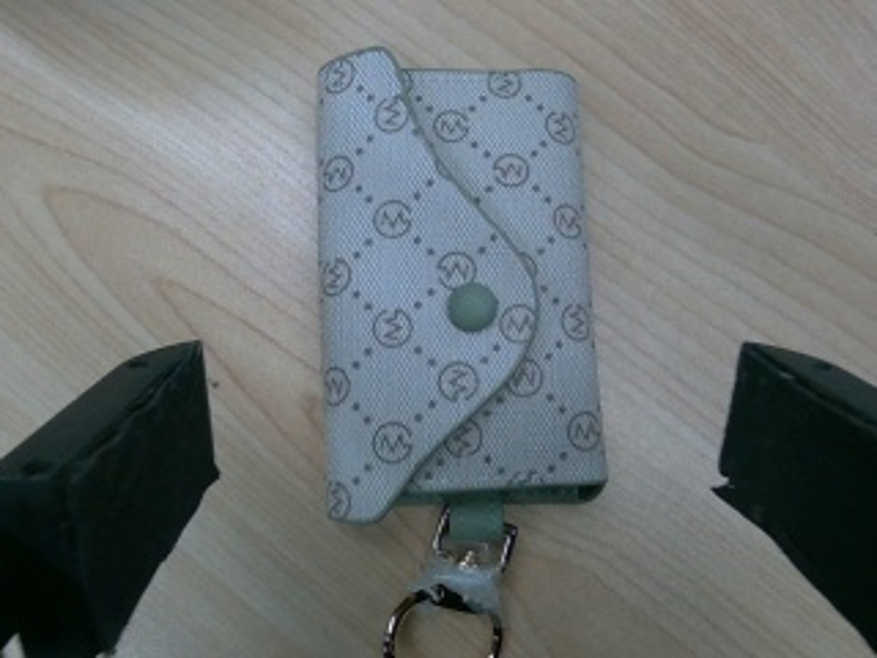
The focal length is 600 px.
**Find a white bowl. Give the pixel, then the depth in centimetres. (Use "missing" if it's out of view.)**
missing

**Could you estimate how far the key pouch at column 459, row 289 is from the camera? Use a full sentence. (Use "missing" if it's out of view.)**
The key pouch at column 459, row 289 sits 13 centimetres from the camera.

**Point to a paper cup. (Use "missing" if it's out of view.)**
missing

